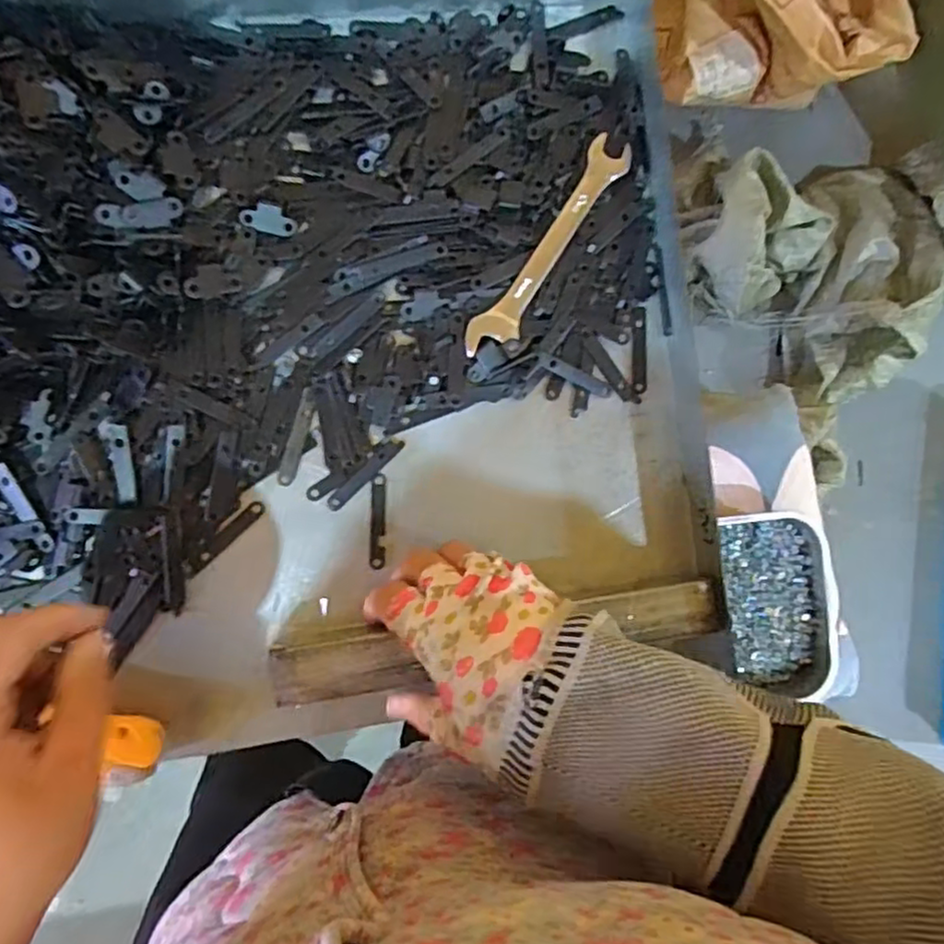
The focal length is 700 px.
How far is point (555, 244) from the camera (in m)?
0.386
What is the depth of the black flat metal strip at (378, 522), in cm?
38.5
